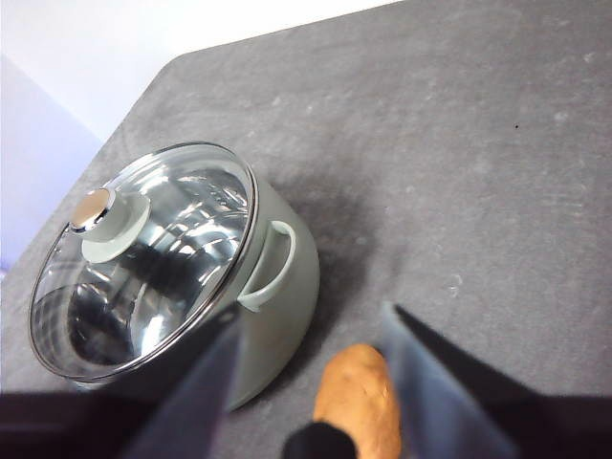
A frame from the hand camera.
> Not the pixel distance, the real one: how far is the potato seen at (362, 396) from point (319, 298)? Answer in centimetres. No need to be exact.
14 cm
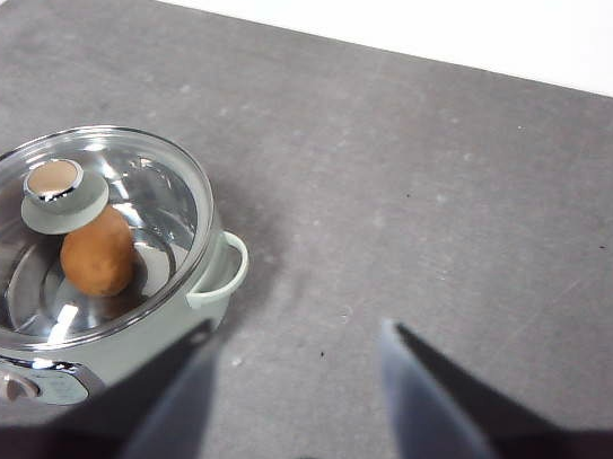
> Not the pixel distance, the real one: how far is the orange-brown potato seen at (97, 252) from point (285, 406)? Answer in centimetres. No need to be exact.
23 cm
